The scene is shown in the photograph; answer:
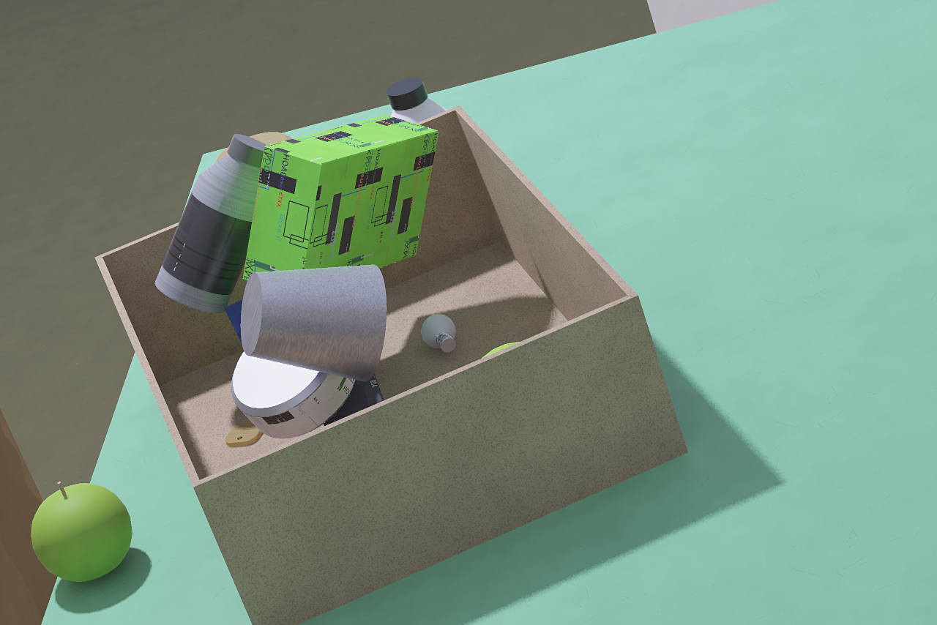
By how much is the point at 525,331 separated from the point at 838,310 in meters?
0.238

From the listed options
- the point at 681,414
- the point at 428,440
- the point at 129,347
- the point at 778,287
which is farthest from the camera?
the point at 129,347

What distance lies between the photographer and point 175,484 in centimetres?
178.8

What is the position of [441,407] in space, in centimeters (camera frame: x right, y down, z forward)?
(-1.7, 5.9, 155.1)

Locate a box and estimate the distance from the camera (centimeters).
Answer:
[342,197], 173.0 centimeters

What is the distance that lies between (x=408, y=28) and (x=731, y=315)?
2965mm

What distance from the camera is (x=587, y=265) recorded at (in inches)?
65.04

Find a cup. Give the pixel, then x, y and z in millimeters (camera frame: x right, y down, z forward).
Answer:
(317, 319), at (-98, 5, 1622)

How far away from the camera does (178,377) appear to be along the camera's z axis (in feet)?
6.322

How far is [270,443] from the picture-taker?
1.791 metres

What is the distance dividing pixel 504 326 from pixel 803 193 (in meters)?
0.251

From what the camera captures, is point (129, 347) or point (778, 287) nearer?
point (778, 287)

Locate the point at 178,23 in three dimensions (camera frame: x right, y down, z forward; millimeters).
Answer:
(-590, -587, 5085)

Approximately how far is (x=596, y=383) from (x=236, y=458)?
0.330 meters

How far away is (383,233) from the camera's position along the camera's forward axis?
5.925 ft

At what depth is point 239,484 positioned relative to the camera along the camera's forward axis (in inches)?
60.27

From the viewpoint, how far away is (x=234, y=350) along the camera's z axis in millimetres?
1932

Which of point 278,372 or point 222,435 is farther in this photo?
point 222,435

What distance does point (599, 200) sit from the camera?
1977 mm
